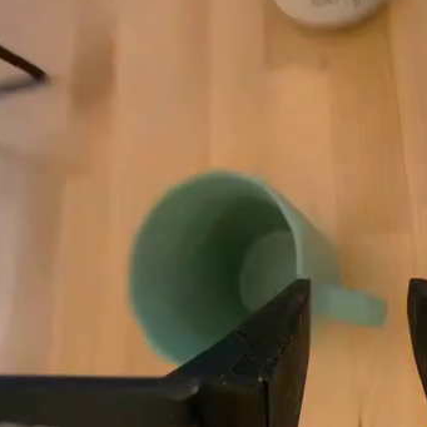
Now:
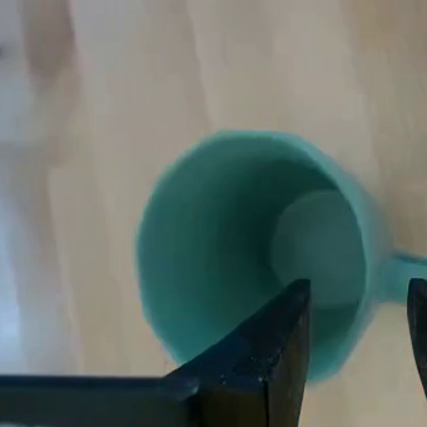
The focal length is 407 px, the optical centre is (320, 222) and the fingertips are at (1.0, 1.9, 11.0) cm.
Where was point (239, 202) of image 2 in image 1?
[220, 231]
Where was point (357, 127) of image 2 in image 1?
[326, 185]
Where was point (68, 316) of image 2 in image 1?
[54, 321]
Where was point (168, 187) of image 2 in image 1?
[168, 207]
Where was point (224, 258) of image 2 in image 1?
[202, 276]
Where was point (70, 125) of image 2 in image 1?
[93, 147]
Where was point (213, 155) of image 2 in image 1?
[205, 188]
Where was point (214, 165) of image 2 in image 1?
[205, 197]
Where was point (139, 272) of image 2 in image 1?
[131, 281]
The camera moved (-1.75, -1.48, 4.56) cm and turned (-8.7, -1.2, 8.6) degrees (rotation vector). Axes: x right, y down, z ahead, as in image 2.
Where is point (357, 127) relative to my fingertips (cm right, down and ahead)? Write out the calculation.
In image 1: (326, 185)
Lens distortion: small
Without the rotation = (326, 185) rotated by (8.7, 1.2, -8.6) degrees = (324, 120)
Parallax in x = 324 - 357 = -33 px
Pixels from centre = 324 - 320 = 4 px
Depth = (focal length * move right - pixels from centre * move ahead) / parallax = (407 * (-1.75) - 4 * 4.56) / (-33) = (-712.25 - 18.24) / (-33) = -730.49 / (-33) = 22.1 cm
Right of the camera = (x - centre x) * depth / focal length = (357 - 320) * 22.1 / 407 = 2.0 cm
Down from the camera = (y - centre y) * depth / focal length = (127 - 222) * 22.1 / 407 = -5.2 cm
Offset = (right, down, depth) - fingertips = (2.0, -5.2, 22.1) - (1.0, 1.9, 11.0) = (1.0, -7.1, 11.1) cm
Would the fingertips close on that exact spot? no
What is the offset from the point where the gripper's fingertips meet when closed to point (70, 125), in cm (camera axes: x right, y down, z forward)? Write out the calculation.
In image 1: (93, 147)
Lens distortion: small
Without the rotation = (93, 147) rotated by (8.7, 1.2, -8.6) degrees = (83, 118)
Parallax in x = 83 - 70 = 13 px
Pixels from centre = 83 - 320 = -237 px
Depth = (focal length * move right - pixels from centre * move ahead) / parallax = (407 * (-1.75) - (-237) * 4.56) / 13 = (-712.25 - (-1080.72)) / 13 = 368.47 / 13 = 28.3 cm
Right of the camera: about -17.6 cm
Down from the camera: about -6.8 cm
Offset = (right, down, depth) - fingertips = (-17.6, -6.8, 28.3) - (1.0, 1.9, 11.0) = (-18.6, -8.7, 17.3) cm
Would the fingertips close on that exact spot? no
